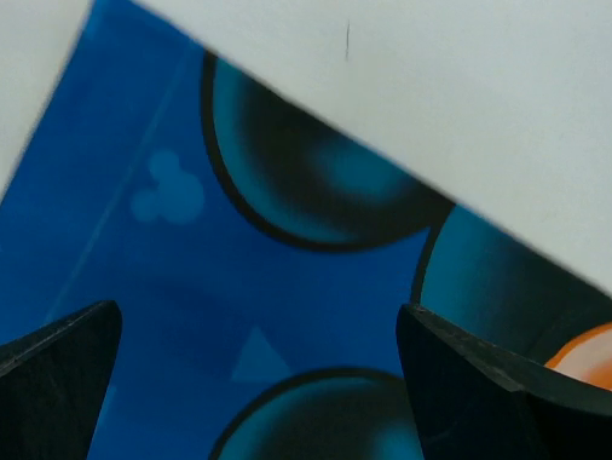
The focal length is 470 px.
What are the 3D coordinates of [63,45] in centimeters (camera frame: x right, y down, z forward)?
(-10.5, -8.0, 20.2)

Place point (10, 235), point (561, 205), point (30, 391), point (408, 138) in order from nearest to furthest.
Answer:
point (30, 391)
point (10, 235)
point (408, 138)
point (561, 205)

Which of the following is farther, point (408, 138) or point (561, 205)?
point (561, 205)

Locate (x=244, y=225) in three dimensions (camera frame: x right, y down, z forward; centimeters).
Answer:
(-2.9, -0.2, 22.4)

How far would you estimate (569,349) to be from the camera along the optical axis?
0.269 m

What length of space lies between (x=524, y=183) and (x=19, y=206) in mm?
247

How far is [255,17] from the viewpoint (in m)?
0.218

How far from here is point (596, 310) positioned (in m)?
0.270

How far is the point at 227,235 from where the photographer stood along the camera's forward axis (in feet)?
0.733

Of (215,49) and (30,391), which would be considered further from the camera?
(215,49)

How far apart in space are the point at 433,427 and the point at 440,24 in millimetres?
194

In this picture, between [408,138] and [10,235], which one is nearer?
[10,235]

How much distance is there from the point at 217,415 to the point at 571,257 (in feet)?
0.679

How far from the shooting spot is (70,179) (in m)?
0.206

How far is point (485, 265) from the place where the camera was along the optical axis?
0.829 ft

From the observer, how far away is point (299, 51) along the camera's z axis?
0.224 metres

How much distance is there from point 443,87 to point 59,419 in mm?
217

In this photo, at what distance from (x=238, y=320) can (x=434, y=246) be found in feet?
0.348

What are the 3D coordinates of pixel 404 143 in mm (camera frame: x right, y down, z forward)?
(48, -42, 238)

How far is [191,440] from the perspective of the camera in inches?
8.97

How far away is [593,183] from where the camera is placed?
26.3 cm

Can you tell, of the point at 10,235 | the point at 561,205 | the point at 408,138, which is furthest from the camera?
the point at 561,205

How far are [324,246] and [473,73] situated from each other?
0.113m
